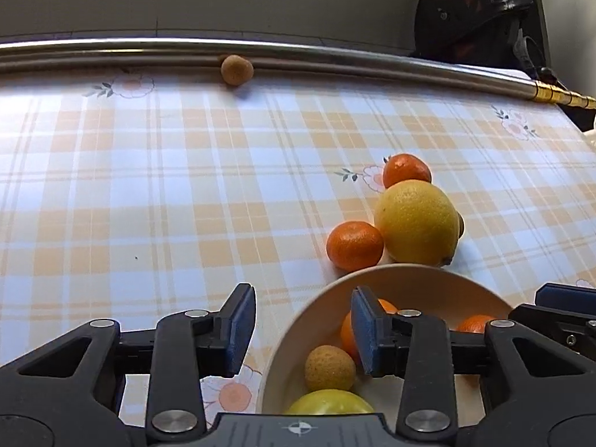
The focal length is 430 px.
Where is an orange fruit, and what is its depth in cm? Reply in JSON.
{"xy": [355, 244], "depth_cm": 25.9}
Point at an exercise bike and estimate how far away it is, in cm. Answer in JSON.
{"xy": [479, 13], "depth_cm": 109.9}
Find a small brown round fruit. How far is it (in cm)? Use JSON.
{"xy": [329, 366], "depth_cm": 20.1}
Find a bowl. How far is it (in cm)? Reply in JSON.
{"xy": [434, 291], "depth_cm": 25.7}
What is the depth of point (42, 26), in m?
1.15
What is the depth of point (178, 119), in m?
0.33
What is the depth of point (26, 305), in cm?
19.9
